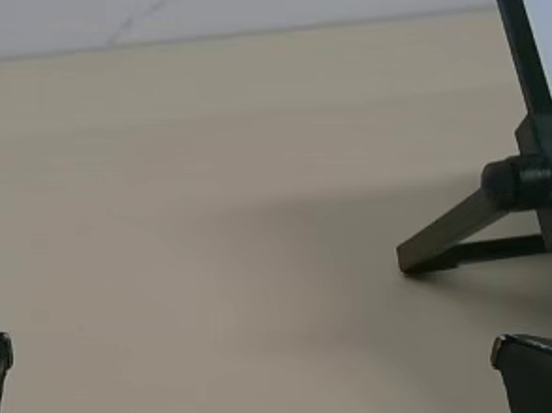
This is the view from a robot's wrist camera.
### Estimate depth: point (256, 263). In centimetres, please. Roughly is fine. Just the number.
30

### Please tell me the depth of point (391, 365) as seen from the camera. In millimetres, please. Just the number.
237

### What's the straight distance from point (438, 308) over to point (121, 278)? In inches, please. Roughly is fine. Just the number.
5

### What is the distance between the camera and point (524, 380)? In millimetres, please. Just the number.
99

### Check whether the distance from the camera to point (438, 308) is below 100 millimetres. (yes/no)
no

